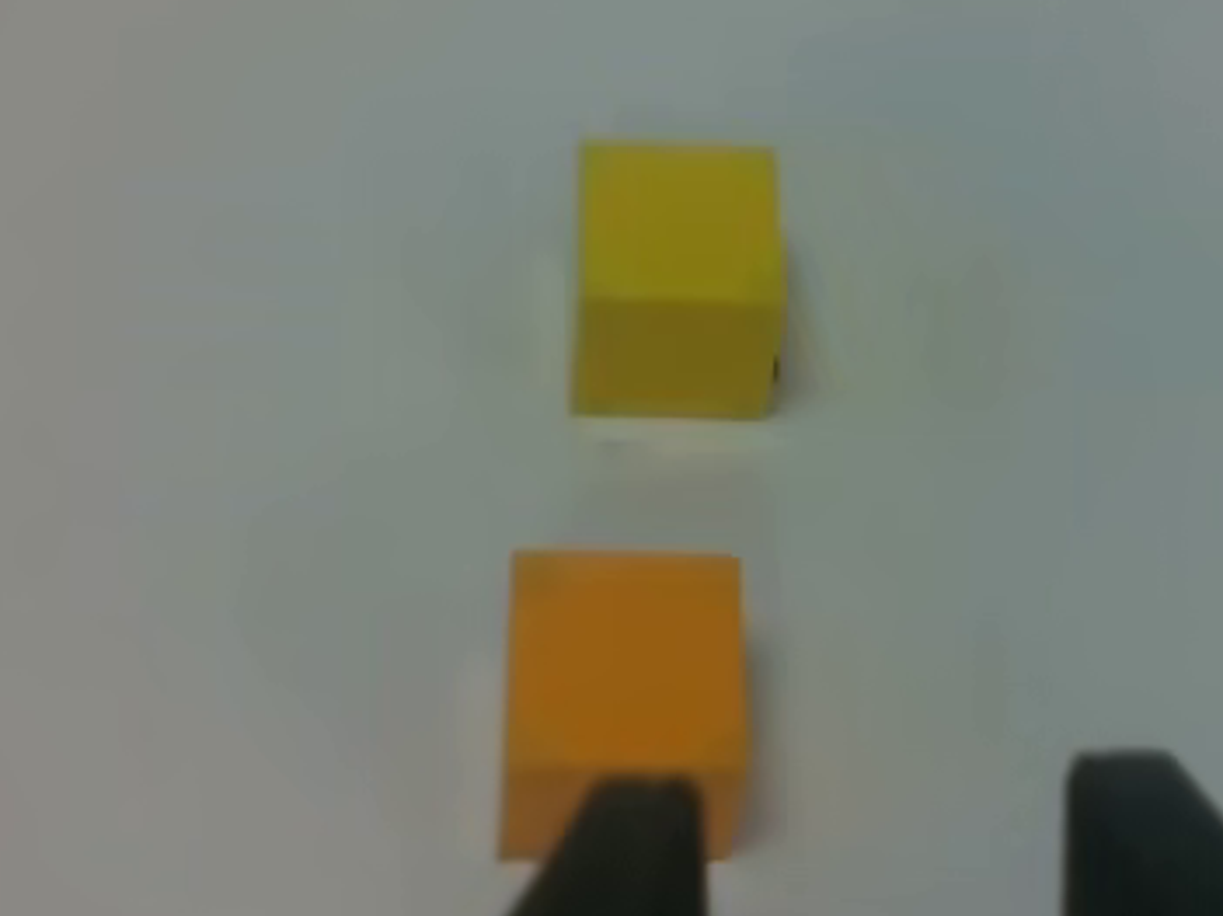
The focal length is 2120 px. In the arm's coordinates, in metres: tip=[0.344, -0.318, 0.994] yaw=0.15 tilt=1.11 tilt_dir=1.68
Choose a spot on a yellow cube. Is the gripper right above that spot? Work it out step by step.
Yellow cube: pixel (681, 273)
Where the gripper would land: below the picture
Gap right in the picture ≈ 0.002 m
Gap up in the picture ≈ 0.219 m
Picture right, in the arm's axes = (cos(yaw), sin(yaw)) = (cos(0.15), sin(0.15)) = (0.989, 0.149)
Picture up, in the arm's axes = (-sin(yaw), cos(yaw)) = (-0.149, 0.989)
Move = gap right · picture right + gap up · picture up = 0.002 · (0.989, 0.149) + 0.219 · (-0.149, 0.989) = (-0.031, 0.217) m
Target = tip + move = (0.344, -0.318) + (-0.031, 0.217) = (0.313, -0.101) m
Length of the move = √((-0.031)² + 0.217²) = 0.219 m
Lined up (within 0.02 m)? 0.219 ≥ 0.02, so no
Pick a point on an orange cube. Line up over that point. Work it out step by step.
Orange cube: pixel (621, 673)
Where the gripper would land: below the picture
Gap right in the picture ≈ -0.005 m
Gap up in the picture ≈ 0.134 m
Picture right, in the arm's axes = (cos(yaw), sin(yaw)) = (cos(0.15), sin(0.15)) = (0.989, 0.149)
Picture up, in the arm's axes = (-sin(yaw), cos(yaw)) = (-0.149, 0.989)
Move = gap right · picture right + gap up · picture up = -0.005 · (0.989, 0.149) + 0.134 · (-0.149, 0.989) = (-0.025, 0.132) m
Target = tip + move = (0.344, -0.318) + (-0.025, 0.132) = (0.319, -0.186) m
Length of the move = √((-0.025)² + 0.132²) = 0.134 m
Lined up already (within 0.02 m)? 0.134 ≥ 0.02, so no
